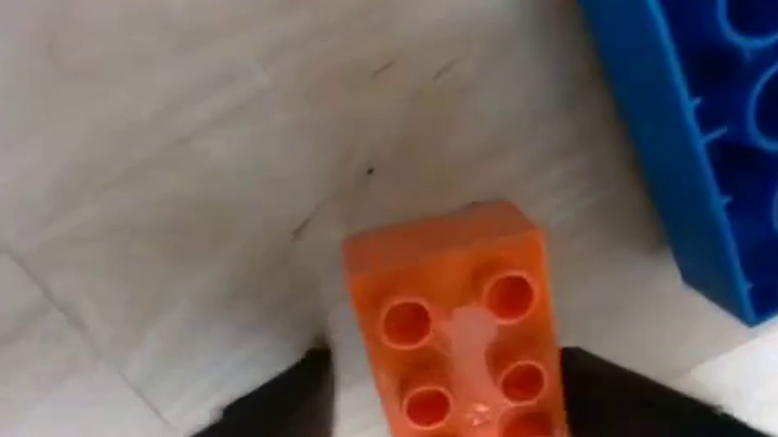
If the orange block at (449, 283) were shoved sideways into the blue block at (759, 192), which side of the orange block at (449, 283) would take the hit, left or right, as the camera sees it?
right
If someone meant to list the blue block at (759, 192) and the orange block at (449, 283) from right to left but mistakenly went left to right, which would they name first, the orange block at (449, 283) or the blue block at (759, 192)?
the orange block
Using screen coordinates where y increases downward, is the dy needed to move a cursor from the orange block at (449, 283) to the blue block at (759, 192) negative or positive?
negative
